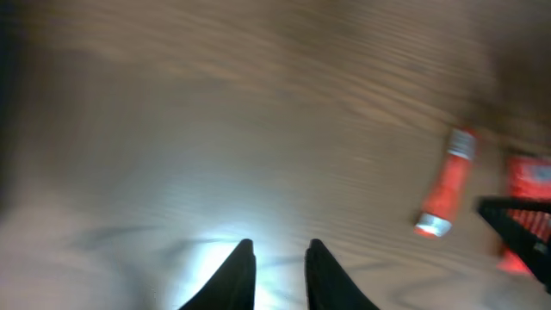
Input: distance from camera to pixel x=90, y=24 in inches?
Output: 12.0 inches.
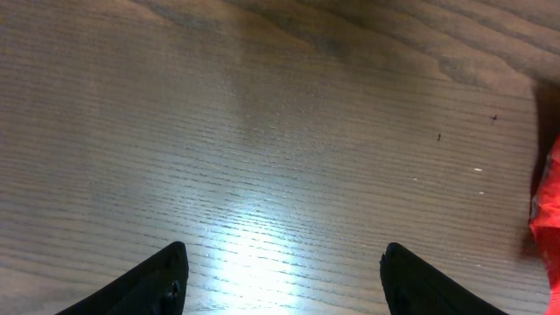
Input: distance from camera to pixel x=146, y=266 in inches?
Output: 2.9 inches.
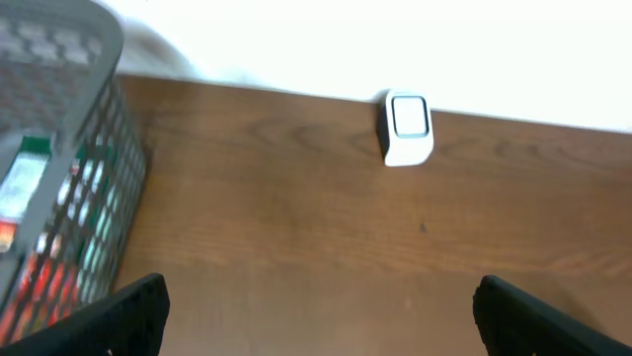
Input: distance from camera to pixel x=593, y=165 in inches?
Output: 28.7 inches.
